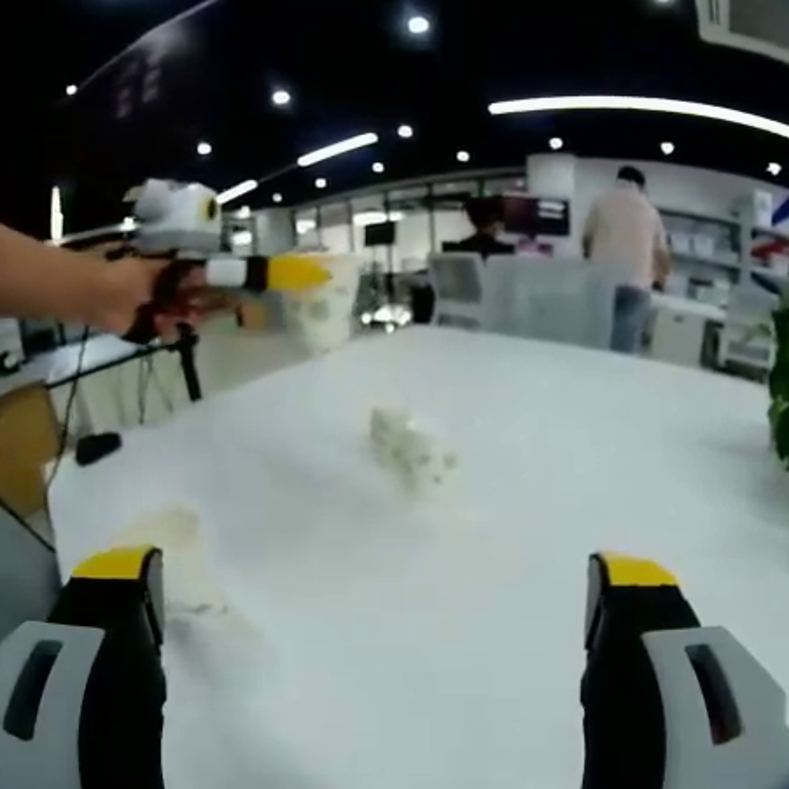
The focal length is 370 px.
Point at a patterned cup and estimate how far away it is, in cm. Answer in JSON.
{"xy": [415, 452], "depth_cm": 37.2}
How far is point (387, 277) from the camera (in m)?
5.605
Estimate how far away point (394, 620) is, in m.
0.242
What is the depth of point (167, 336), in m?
0.303
